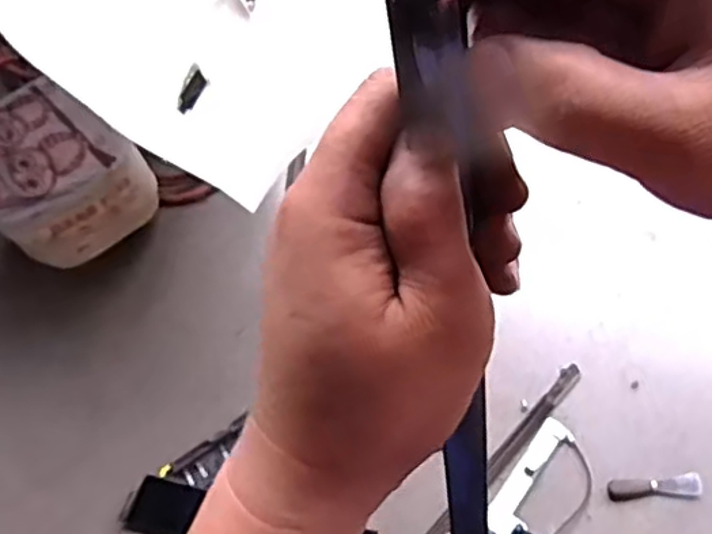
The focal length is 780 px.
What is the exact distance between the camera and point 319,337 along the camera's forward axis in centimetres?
22.1

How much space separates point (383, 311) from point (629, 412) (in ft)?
4.505

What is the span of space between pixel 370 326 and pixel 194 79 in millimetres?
843

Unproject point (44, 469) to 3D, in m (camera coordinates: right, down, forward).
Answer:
(-0.562, 0.372, 1.613)

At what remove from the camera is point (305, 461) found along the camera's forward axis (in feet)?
0.758

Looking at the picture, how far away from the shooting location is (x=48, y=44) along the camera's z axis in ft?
2.882

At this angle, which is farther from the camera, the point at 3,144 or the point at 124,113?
the point at 3,144

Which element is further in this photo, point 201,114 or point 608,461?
point 608,461

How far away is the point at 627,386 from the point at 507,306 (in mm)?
283

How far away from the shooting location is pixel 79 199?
1490 millimetres

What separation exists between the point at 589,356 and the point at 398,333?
54.14 inches

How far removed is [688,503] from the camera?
138.1 cm

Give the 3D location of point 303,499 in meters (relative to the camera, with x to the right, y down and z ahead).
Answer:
(-0.013, 0.066, 0.234)

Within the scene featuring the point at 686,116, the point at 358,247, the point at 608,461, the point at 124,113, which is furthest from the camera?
the point at 608,461

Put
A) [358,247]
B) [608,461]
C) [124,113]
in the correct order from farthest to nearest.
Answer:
[608,461] > [124,113] > [358,247]

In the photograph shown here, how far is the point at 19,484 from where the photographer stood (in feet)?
5.255

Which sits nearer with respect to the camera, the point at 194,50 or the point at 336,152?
the point at 336,152

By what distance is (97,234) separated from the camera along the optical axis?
164.8 centimetres

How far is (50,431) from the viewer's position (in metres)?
1.629

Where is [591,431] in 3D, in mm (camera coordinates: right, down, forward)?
(449, 314, 1451)

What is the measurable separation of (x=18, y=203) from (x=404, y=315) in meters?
1.407

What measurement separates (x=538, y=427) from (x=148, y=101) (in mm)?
910

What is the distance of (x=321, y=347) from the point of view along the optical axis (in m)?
0.221
